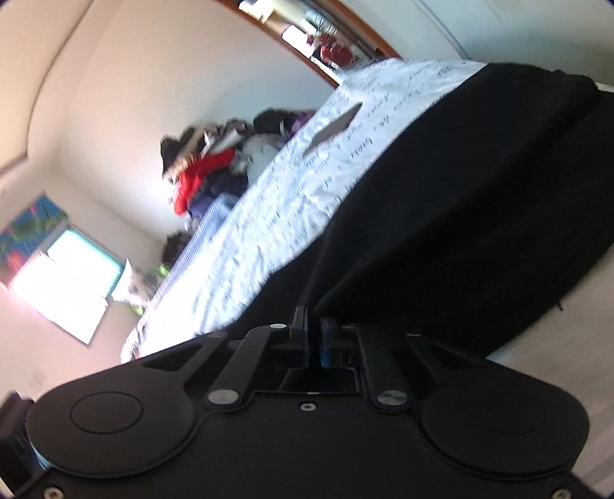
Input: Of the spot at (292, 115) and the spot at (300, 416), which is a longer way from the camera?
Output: The spot at (292, 115).
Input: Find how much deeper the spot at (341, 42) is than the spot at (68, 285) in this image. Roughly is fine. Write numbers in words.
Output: One hundred thirty-one centimetres.
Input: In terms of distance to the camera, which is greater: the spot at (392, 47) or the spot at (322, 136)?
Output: The spot at (392, 47).
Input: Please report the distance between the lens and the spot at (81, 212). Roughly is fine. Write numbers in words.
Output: Two hundred fifty-nine centimetres.
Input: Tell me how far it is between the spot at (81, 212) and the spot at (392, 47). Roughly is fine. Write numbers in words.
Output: Three hundred fifty-two centimetres.
